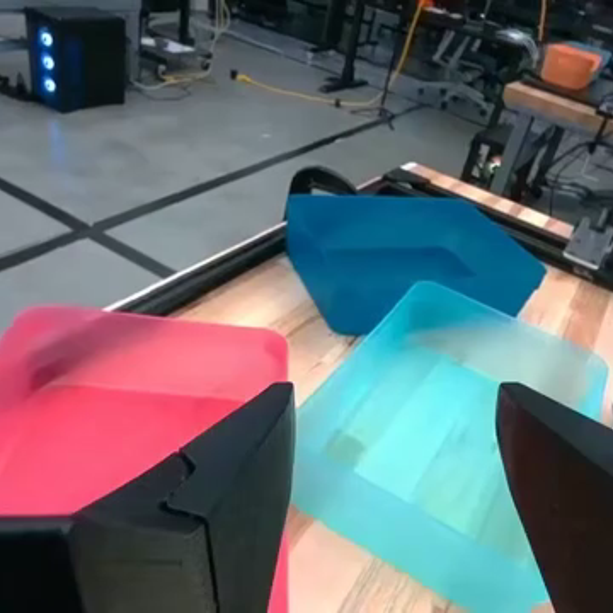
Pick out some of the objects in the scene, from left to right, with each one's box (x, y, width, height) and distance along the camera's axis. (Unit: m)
black computer tower: [26, 7, 100, 105], 2.979 m
dark blue plastic bin: [288, 196, 257, 139], 0.687 m
teal translucent plastic bin: [293, 283, 315, 328], 0.431 m
orange plastic container: [541, 44, 62, 46], 2.053 m

